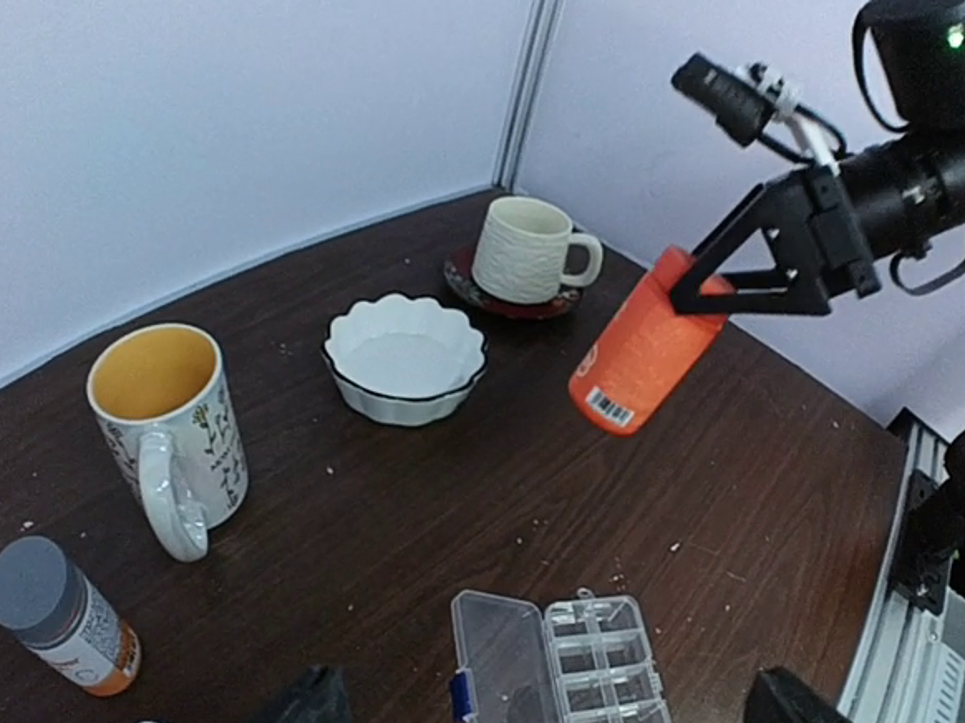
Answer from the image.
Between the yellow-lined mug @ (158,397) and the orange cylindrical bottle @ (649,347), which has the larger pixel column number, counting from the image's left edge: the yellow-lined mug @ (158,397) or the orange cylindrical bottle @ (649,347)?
the orange cylindrical bottle
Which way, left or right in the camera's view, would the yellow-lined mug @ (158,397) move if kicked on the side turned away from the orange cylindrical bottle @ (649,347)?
right
